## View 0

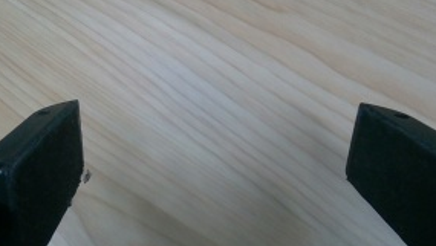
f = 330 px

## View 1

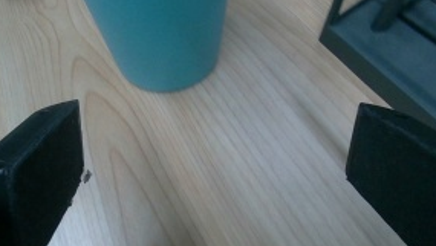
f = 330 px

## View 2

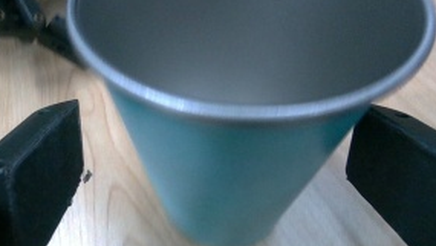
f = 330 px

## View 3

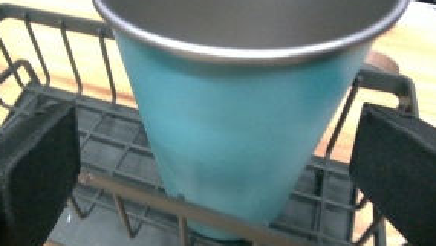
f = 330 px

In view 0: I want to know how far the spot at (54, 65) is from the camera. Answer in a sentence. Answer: The distance between the lens and the spot at (54, 65) is 15.0 centimeters.
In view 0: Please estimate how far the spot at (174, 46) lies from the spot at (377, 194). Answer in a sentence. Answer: The straight-line distance between the spot at (174, 46) and the spot at (377, 194) is 10.7 centimeters.
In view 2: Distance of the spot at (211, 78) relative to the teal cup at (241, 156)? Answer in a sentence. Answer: Measured in 3D, the distance from the teal cup at (241, 156) to the spot at (211, 78) is 6.8 centimeters.
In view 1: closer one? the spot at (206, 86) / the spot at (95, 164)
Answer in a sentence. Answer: Of the spot at (95, 164) and the spot at (206, 86), the one nearer the lens is the spot at (95, 164).
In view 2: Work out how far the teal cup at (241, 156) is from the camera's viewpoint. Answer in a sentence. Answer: The teal cup at (241, 156) appears at a camera distance of 7.5 centimeters.
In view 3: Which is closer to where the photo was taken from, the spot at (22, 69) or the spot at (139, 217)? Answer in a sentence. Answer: Comparing how far the spot at (22, 69) and the spot at (139, 217) are from the camera, the nearer is the spot at (139, 217).
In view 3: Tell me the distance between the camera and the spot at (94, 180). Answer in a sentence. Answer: The z-distance from the camera to the spot at (94, 180) is 11.5 centimeters.
